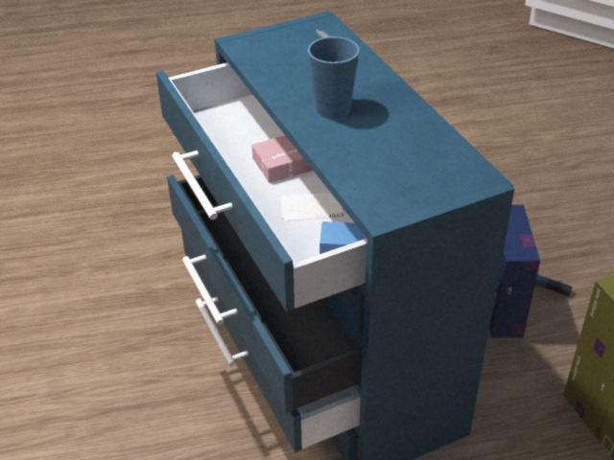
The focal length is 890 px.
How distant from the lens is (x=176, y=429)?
1518 mm

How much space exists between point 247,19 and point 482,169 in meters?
1.545

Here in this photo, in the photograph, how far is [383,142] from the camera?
1.226 meters

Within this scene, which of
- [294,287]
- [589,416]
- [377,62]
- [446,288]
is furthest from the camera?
[589,416]

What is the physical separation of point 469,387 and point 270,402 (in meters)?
0.314

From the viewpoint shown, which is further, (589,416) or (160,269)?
(160,269)

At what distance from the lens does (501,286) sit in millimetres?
1568

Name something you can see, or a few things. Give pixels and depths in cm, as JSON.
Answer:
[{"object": "battery", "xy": [554, 285], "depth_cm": 173.6}]

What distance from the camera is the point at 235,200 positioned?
1.195m

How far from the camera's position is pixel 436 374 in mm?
1338

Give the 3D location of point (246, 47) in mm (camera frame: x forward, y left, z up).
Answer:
(1420, 97, 290)

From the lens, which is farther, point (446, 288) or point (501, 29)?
point (501, 29)

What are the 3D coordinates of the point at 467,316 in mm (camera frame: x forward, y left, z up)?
(1280, -230, -124)

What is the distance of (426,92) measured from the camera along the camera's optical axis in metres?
2.279

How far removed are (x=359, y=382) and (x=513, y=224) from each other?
474mm

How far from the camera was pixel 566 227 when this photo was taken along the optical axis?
74.31 inches

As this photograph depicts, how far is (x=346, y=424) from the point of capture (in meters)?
1.359

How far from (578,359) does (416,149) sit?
517 millimetres
